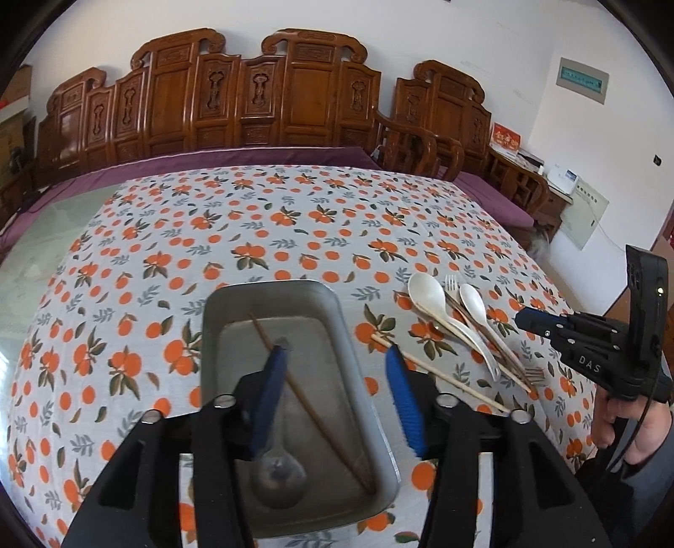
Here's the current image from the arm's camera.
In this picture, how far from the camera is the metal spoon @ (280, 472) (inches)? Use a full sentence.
Measured from the camera, the metal spoon @ (280, 472) is 6.5in away.
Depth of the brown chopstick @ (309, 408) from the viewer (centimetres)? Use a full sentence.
From the lens, the brown chopstick @ (309, 408) is about 21.2cm away.
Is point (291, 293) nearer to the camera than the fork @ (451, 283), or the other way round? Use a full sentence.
Weighing the fork @ (451, 283) against point (291, 293) for camera distance, the nearer is point (291, 293).
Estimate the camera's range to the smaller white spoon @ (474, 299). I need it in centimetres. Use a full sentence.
In camera coordinates, the smaller white spoon @ (474, 299) has a depth of 32.9cm.
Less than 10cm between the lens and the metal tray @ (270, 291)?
No
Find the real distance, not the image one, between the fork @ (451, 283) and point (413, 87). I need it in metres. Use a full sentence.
From the fork @ (451, 283) to point (413, 87) it is 1.313m.
